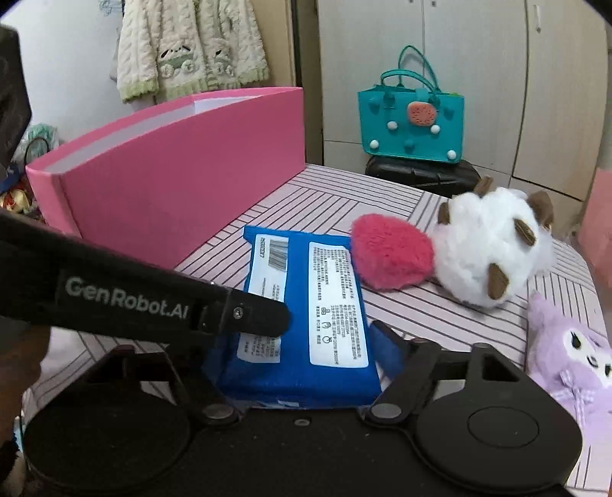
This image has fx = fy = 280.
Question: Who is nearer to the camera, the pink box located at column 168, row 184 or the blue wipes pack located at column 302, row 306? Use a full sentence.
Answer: The pink box located at column 168, row 184 and the blue wipes pack located at column 302, row 306 differ in depth, and the closer of them is the blue wipes pack.

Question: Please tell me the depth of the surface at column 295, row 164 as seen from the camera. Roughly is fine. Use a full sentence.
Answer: Relative to the camera, the surface at column 295, row 164 sits at a depth of 326 millimeters.

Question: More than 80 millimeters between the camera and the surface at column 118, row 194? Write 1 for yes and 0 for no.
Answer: 1

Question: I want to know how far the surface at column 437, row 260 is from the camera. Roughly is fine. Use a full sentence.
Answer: By my estimate, the surface at column 437, row 260 is 183 millimeters from the camera.

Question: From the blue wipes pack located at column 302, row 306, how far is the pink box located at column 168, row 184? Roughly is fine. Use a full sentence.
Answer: The Euclidean distance from the blue wipes pack located at column 302, row 306 to the pink box located at column 168, row 184 measures 127 millimeters.

